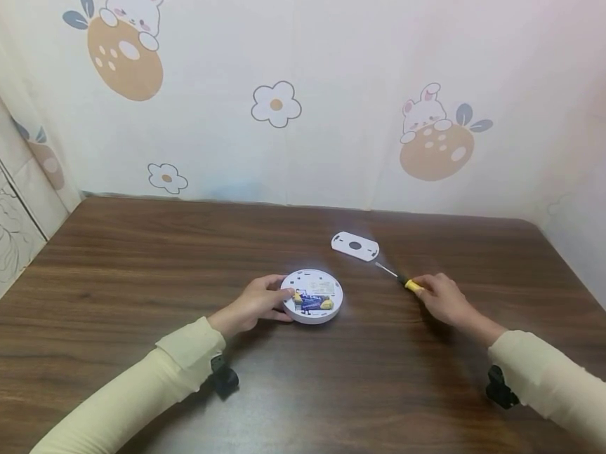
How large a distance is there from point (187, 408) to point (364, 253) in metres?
0.401

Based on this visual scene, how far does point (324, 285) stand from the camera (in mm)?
523

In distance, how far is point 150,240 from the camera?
62.6cm

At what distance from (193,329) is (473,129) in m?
0.587

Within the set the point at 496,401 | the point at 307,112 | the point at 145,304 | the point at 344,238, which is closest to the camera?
the point at 496,401

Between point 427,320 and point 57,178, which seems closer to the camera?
point 427,320

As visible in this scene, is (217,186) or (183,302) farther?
(217,186)

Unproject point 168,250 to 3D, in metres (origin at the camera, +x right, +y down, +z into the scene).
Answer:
(-0.255, 0.049, 0.607)

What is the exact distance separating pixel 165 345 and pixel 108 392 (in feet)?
0.235

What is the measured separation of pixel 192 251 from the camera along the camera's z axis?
606 mm

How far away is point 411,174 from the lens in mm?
676

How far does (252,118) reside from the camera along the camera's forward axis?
0.584 metres

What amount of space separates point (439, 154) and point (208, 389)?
23.30 inches

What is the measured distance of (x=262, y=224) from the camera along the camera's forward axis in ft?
2.233

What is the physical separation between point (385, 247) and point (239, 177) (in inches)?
13.14

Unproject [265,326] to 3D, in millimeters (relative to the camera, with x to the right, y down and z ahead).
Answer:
(-59, 173, 504)

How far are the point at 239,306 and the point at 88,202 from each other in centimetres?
50.9

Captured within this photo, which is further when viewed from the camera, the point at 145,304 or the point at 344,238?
the point at 344,238

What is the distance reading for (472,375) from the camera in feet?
1.544

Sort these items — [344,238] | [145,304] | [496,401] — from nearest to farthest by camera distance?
[496,401] < [145,304] < [344,238]

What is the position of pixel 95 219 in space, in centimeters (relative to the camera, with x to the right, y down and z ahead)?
(-43.4, -1.7, 66.0)

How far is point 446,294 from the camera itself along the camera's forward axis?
0.489 m

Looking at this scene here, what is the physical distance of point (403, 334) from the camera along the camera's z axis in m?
0.512
